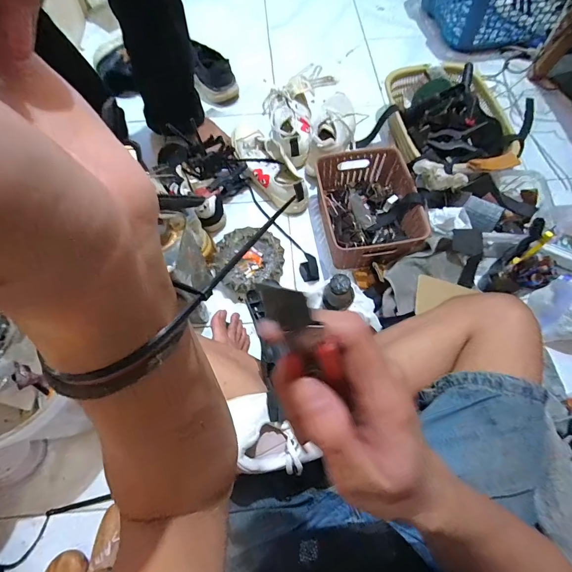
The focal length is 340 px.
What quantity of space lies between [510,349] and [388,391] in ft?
1.401

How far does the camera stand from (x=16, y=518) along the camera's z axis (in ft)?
1.781

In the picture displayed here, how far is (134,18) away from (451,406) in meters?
0.828

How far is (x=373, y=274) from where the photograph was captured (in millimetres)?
705

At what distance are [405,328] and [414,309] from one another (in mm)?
98

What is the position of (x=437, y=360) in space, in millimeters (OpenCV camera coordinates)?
(235, 116, 525)

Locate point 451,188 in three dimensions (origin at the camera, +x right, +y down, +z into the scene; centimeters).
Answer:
(32.5, -19.2, 66.6)

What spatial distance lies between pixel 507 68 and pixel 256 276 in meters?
0.974

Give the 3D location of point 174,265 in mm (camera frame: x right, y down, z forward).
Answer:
(-157, -29, 477)

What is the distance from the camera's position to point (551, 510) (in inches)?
18.16

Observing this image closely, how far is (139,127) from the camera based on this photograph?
849 mm

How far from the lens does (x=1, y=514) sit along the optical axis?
21.12 inches

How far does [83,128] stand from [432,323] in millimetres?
534

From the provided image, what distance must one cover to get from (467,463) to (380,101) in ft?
2.848

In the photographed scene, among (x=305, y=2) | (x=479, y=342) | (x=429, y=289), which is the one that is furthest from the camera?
(x=305, y=2)

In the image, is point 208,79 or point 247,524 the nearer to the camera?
point 247,524

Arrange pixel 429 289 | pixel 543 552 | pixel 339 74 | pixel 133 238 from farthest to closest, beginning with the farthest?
pixel 339 74
pixel 429 289
pixel 543 552
pixel 133 238

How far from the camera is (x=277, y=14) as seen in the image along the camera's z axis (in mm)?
1119

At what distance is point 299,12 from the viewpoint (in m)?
1.119

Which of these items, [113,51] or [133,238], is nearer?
[133,238]

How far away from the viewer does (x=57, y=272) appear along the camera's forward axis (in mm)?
74

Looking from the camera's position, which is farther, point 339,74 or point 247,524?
point 339,74

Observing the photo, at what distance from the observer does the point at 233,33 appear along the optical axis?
1.074 m
